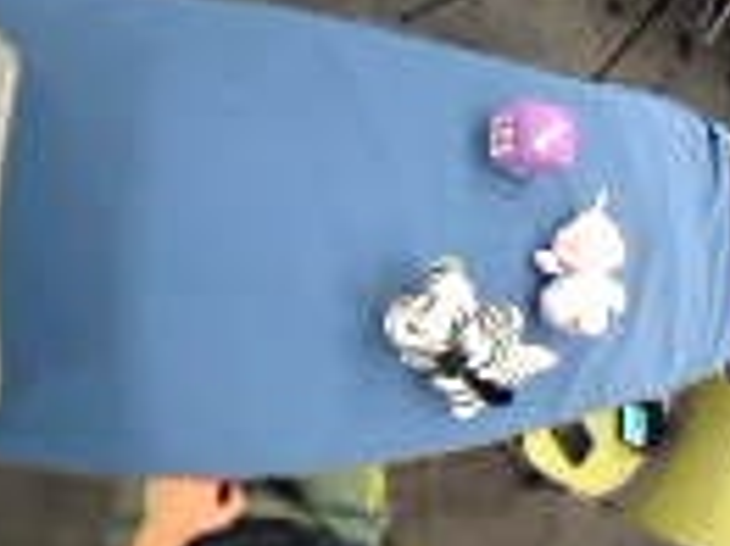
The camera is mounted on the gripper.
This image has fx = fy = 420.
Q1. Need to know if pixel x=197, y=353 is further from the camera than pixel x=437, y=476. (Y/N)
A1. N

Q2. What's the depth of pixel x=153, y=220 in this frame?
A2. Close to 34.7 cm.

Q3. Please report the distance between the lens and pixel x=298, y=381.
A3. Pixel x=298, y=381 sits about 39.9 cm away.

